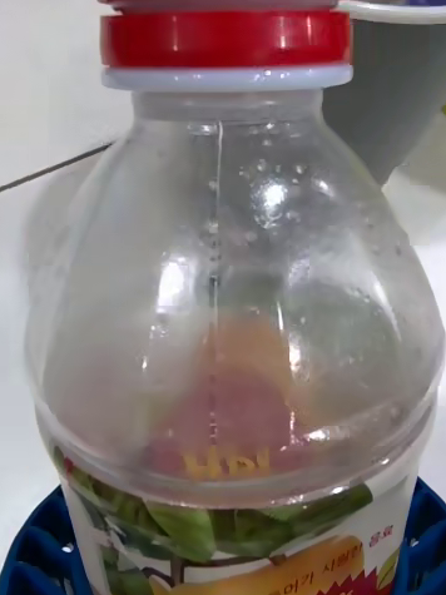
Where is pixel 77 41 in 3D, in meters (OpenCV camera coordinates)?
(-0.136, -0.238, 0.468)

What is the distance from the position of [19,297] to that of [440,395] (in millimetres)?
311

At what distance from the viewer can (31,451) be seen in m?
0.313

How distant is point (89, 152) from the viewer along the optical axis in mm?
413

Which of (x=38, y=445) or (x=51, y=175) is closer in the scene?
(x=38, y=445)

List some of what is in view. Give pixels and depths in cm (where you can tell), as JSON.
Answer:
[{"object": "gray bin", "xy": [412, 93], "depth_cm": 22.2}, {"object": "plastic bottle", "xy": [231, 318]}]

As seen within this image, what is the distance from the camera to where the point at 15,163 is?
404 millimetres

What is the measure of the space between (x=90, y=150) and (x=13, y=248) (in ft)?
0.343

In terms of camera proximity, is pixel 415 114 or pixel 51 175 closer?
pixel 415 114

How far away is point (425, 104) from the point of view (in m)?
0.233

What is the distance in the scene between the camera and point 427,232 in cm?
41.2

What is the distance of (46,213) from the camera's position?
15.26 inches

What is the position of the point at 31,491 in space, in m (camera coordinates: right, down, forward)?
(-0.117, 0.119, 0.303)

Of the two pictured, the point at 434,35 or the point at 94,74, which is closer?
the point at 434,35

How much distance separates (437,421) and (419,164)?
238mm

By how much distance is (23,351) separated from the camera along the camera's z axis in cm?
34.1

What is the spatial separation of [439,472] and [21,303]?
0.312m

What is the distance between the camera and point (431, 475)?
12.59 inches
